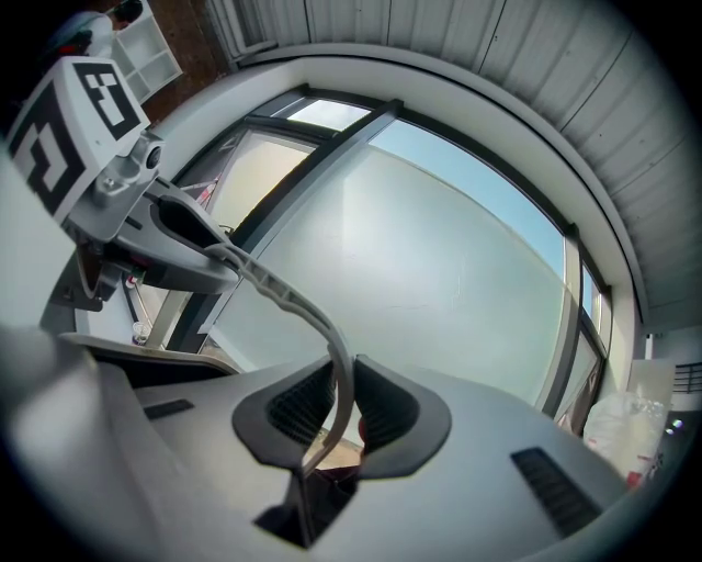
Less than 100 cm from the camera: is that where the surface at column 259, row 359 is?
yes

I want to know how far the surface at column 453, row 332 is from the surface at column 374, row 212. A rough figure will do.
~59 cm

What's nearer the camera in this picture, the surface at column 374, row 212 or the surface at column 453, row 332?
the surface at column 453, row 332

